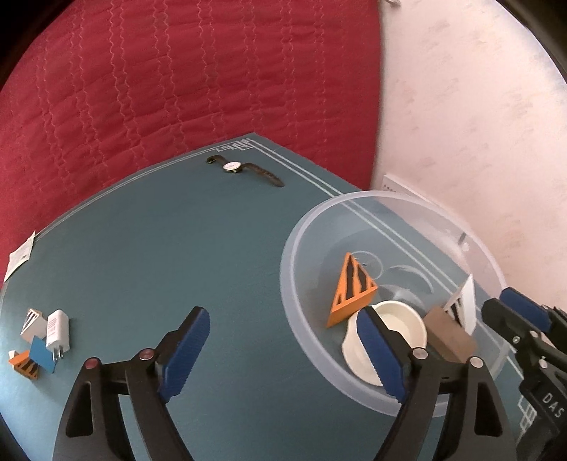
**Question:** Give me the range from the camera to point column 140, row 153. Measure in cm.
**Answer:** About 37.7 cm.

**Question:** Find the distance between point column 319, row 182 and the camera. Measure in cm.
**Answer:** It's 30.8 cm away.

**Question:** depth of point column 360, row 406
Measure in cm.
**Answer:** 11.3 cm or so.

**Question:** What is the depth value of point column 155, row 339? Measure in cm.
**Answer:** About 14.9 cm.

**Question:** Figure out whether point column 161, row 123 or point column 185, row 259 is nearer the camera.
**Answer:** The closer one is point column 185, row 259.

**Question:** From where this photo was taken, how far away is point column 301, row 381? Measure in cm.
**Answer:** That's 13.0 cm.

